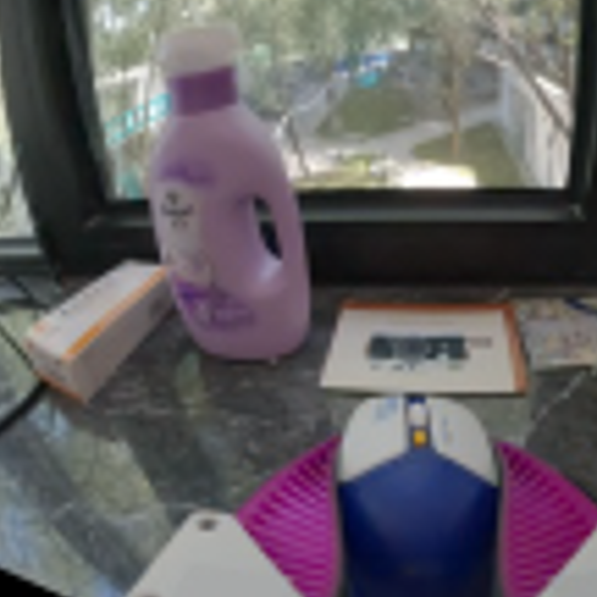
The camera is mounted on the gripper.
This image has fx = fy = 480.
distance camera to the pink detergent bottle located at <229, 207>: 35 cm.
deeper of the cardboard box located at <102, 323> and the blue mouse located at <417, 550>: The cardboard box.
farther object (pixel <91, 257> | the grey table located at <185, 450>): Pixel <91, 257>.
depth of pixel <80, 301>: 44 cm.
